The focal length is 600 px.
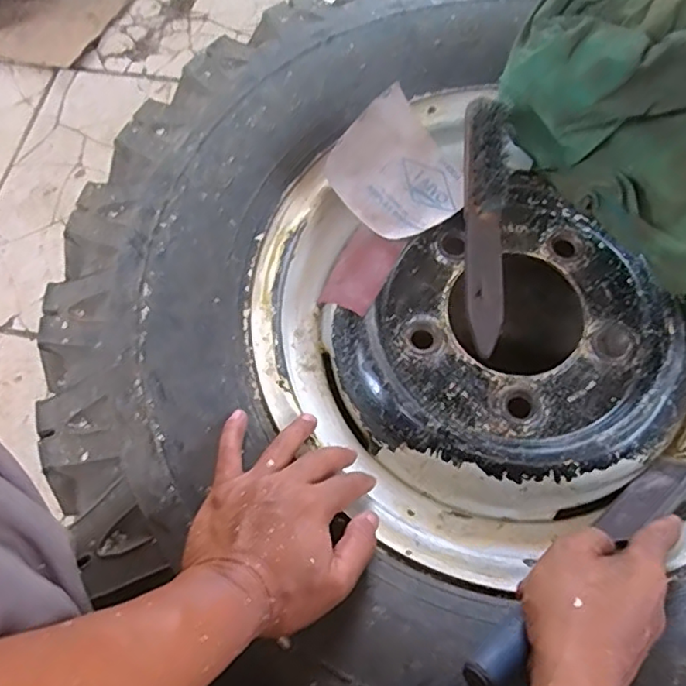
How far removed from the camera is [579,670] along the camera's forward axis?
0.950 feet

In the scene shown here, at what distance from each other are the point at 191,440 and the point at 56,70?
691mm

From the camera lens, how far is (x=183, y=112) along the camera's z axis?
0.553 meters

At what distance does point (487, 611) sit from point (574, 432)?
0.158m

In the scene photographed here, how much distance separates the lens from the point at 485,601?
15.86 inches

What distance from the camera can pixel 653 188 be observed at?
50.6cm

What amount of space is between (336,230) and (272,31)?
213 mm

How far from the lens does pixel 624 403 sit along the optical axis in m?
0.477

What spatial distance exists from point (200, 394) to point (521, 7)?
0.466 metres

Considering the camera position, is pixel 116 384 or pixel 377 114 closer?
pixel 116 384

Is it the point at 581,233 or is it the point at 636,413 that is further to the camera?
the point at 581,233

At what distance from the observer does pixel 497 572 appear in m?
0.421

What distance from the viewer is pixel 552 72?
50.1 cm

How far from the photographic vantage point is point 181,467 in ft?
1.377

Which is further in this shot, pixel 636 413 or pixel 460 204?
pixel 460 204

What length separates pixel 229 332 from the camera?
478 mm

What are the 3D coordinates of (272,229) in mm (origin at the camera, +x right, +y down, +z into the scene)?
(-62, -99, 523)

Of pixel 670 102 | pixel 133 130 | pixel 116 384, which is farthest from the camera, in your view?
pixel 133 130

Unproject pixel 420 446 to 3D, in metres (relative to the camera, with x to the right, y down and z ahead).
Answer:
(0.061, 0.081, 0.467)

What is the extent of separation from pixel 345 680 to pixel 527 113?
1.541ft

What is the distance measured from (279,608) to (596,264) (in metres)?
0.388

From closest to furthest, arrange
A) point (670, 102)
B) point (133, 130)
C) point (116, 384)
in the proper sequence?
point (116, 384) < point (670, 102) < point (133, 130)

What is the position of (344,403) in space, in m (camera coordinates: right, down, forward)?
(0.001, 0.052, 0.510)
